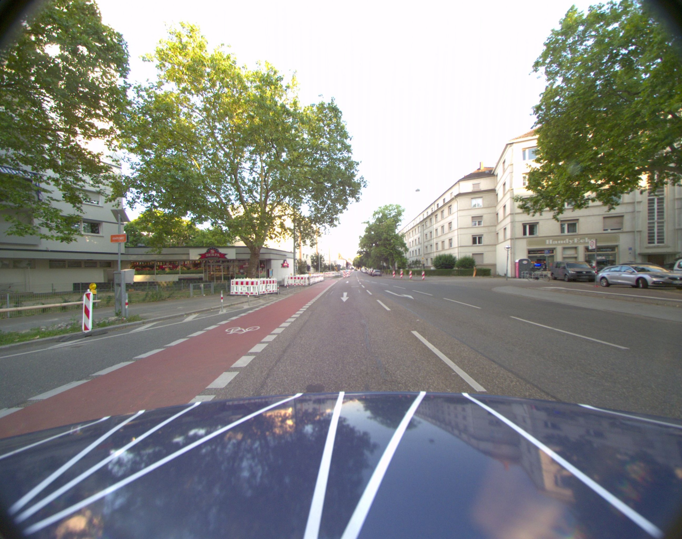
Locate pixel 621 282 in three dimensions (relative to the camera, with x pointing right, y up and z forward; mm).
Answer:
(17221, -619, 14761)

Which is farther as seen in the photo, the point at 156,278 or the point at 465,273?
the point at 465,273

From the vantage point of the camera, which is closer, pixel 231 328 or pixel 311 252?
pixel 231 328

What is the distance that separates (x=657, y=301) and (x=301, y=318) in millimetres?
14652

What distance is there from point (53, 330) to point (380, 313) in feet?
33.7

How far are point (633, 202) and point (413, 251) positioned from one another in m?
47.2

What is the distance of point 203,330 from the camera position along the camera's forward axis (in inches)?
282

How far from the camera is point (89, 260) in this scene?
20635 millimetres

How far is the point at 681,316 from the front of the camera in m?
7.90

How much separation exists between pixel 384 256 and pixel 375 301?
5565cm

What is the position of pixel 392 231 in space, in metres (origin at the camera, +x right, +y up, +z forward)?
(11.20, 8.96, 53.49)

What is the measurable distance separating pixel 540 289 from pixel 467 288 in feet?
13.8

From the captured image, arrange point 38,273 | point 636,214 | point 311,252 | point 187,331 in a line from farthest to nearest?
point 311,252 → point 636,214 → point 38,273 → point 187,331

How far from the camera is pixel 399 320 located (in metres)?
7.56

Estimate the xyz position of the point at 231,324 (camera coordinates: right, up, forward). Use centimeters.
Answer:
(-371, -174, 800)

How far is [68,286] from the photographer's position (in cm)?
2020

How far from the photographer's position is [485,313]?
337 inches

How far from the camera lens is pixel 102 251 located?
22240mm

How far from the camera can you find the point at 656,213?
24.6 meters

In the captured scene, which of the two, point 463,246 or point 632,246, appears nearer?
point 632,246

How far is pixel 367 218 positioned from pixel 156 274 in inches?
1628

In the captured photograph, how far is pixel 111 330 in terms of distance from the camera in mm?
7379

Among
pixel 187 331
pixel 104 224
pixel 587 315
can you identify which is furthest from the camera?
pixel 104 224
